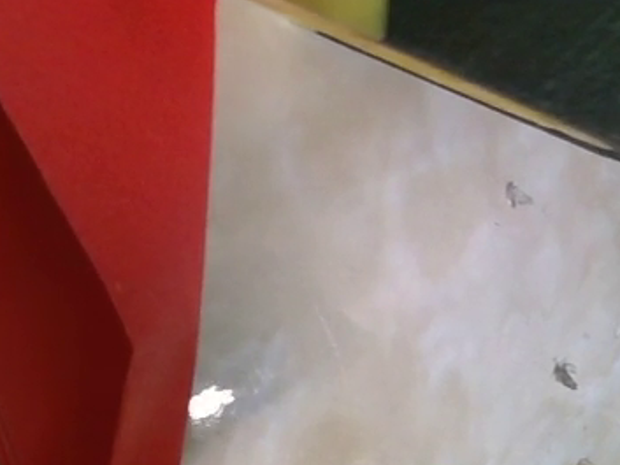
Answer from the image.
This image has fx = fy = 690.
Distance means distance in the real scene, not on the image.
What distance is there between the spot at pixel x=113, y=367 and the spot at pixel x=78, y=111? -> approx. 0.032 m
From where this photo was taken, how far away is the spot at pixel x=78, y=111? -> approx. 0.082 m
Kindly provide the distance between the spot at pixel x=418, y=204 and the spot at pixel x=88, y=448. -> approx. 0.074 m
The spot at pixel x=88, y=448 closer than the spot at pixel x=418, y=204? Write 1 for yes and 0 for no. -> 1
From the camera, how far is the spot at pixel x=508, y=400? -> approx. 0.163 m
What distance is the spot at pixel x=573, y=176 from the camera at? -> approx. 0.178 m
camera to the spot at pixel x=14, y=169 distance pls -> approx. 0.079 m
